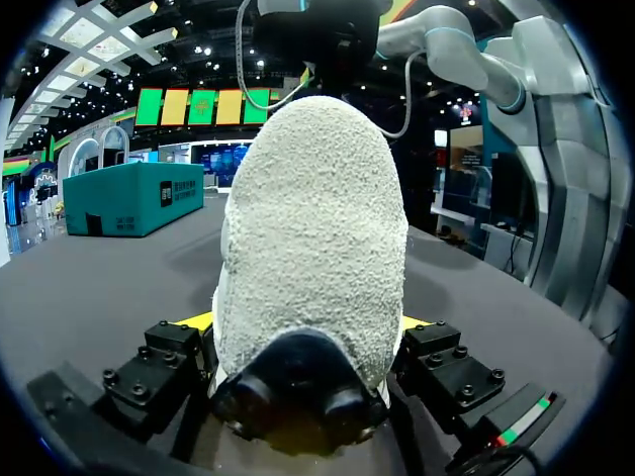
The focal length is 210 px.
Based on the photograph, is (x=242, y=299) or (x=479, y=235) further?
(x=479, y=235)

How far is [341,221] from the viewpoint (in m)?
0.067

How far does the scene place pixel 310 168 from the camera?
0.224ft

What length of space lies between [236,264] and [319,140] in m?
0.050

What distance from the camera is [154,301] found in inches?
5.74

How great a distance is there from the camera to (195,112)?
172.19 inches

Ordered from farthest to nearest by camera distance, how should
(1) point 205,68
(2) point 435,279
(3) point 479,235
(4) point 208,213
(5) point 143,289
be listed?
1. (1) point 205,68
2. (3) point 479,235
3. (4) point 208,213
4. (2) point 435,279
5. (5) point 143,289

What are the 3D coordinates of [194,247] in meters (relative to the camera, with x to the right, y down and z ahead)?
(-0.187, 0.014, 0.289)

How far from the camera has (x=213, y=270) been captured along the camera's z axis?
0.733ft

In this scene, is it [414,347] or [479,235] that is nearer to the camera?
[414,347]

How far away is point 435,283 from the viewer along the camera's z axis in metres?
0.226

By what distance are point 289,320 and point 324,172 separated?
0.160 feet

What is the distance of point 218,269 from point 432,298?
237mm

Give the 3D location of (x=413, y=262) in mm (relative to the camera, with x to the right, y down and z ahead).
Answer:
(140, 36, 290)

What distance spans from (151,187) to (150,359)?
1.299 feet

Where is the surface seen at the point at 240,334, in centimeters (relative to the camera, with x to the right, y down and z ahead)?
(-2.5, 3.2, 6.2)

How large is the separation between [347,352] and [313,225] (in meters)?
0.042

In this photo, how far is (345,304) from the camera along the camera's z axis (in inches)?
2.54

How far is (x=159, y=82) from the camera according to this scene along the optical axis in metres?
3.349

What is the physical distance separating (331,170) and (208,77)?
261.98 inches

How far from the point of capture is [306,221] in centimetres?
6.7

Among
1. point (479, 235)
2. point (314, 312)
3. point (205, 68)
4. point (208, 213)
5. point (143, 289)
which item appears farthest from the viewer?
point (205, 68)

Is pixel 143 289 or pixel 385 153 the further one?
pixel 143 289
